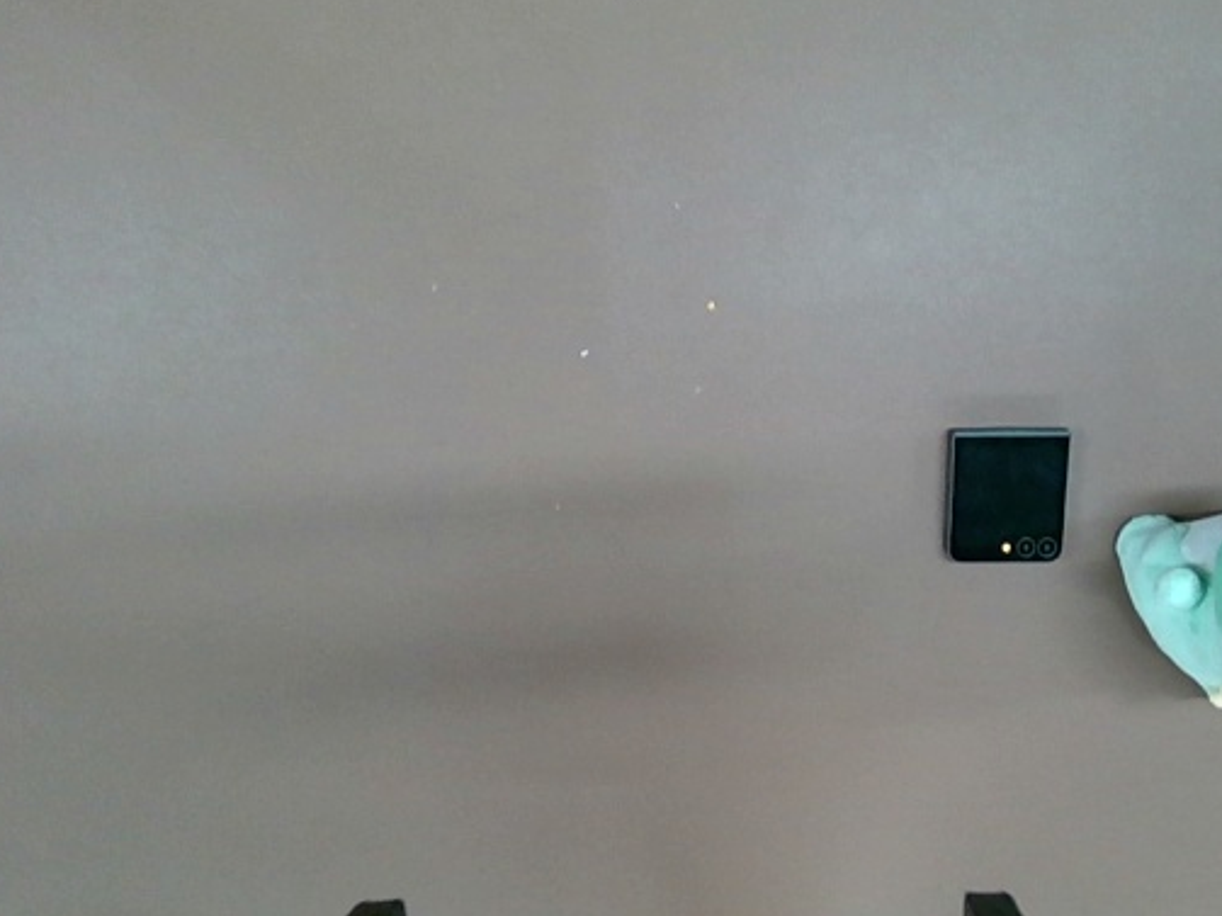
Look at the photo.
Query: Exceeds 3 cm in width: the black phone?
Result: Yes
